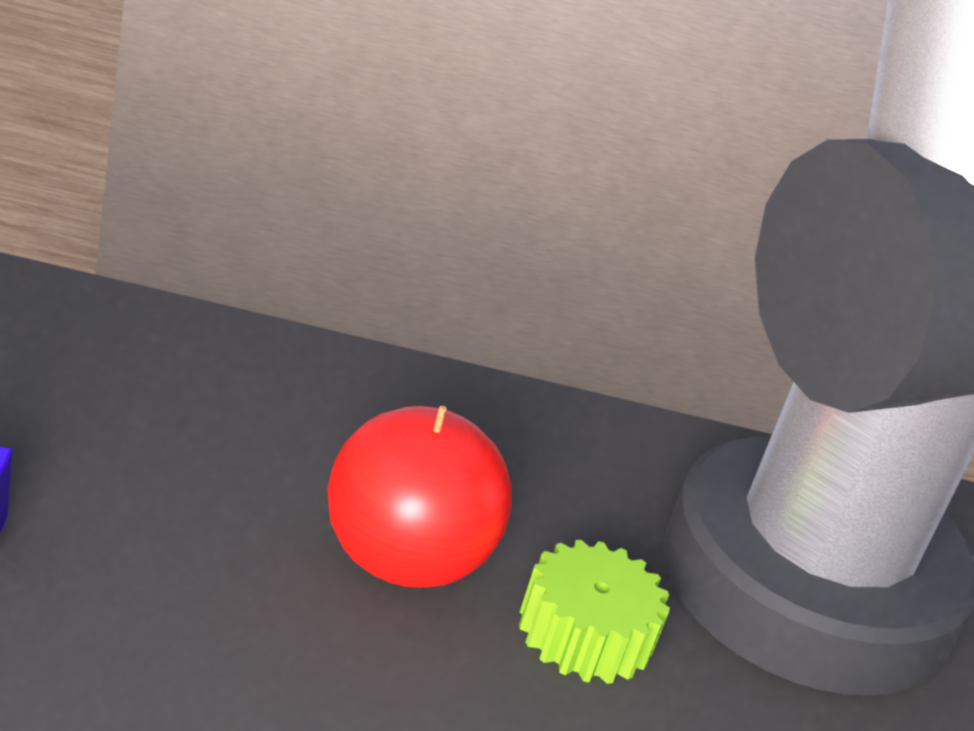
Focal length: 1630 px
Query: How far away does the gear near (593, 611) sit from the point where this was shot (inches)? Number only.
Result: 23.0
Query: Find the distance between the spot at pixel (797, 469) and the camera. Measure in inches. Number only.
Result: 23.7
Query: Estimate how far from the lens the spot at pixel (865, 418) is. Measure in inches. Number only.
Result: 22.6
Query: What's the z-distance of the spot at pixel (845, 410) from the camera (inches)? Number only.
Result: 21.7
